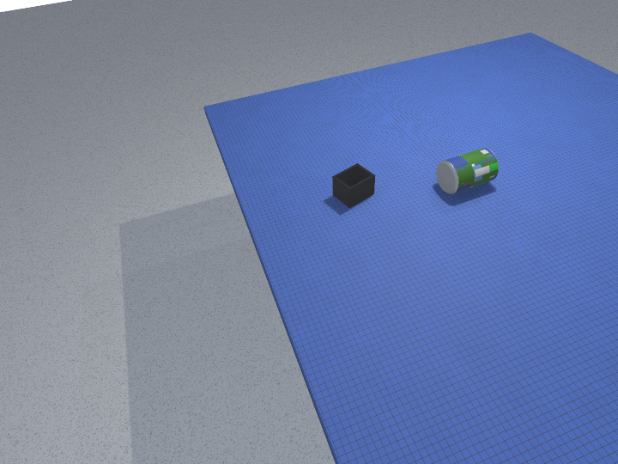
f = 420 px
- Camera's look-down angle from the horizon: 45°
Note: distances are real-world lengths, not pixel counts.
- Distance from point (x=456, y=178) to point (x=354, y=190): 21.1 cm
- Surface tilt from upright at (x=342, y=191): 0°
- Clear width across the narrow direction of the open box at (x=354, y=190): 4.6 cm
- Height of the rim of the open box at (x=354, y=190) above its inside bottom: 4.7 cm
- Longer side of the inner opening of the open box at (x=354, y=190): 6.0 cm
